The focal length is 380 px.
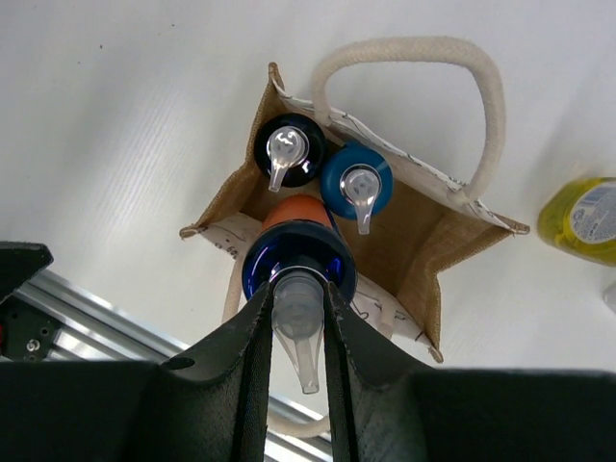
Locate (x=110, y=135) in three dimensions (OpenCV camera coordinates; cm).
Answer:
(-22.1, -11.1, 41.8)

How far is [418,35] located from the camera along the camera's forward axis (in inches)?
15.44

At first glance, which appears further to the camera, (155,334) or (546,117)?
(155,334)

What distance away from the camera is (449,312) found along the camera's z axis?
0.433 metres

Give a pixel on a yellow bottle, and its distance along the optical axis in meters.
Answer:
(583, 219), 0.352 meters

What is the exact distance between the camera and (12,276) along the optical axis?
0.612 feet

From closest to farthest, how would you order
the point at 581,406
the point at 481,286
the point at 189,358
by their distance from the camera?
the point at 581,406 < the point at 189,358 < the point at 481,286

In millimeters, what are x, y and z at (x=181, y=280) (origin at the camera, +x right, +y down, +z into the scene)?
(-147, 54, 438)

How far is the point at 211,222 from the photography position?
0.972ft

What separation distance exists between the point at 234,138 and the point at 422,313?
26.5 cm

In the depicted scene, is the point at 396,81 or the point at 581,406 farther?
the point at 396,81

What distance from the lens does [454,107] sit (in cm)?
40.1

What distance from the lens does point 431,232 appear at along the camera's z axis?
398 mm

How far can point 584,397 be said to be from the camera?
35 mm

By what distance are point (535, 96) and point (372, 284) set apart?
26.7 cm

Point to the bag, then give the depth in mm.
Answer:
[438, 236], 359 mm

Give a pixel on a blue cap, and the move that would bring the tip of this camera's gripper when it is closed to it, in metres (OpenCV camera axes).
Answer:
(297, 259), offset (-0.001, -0.009, 0.019)

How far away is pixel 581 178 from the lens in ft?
1.333

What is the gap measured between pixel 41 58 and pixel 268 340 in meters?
0.479

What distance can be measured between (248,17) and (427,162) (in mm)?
245
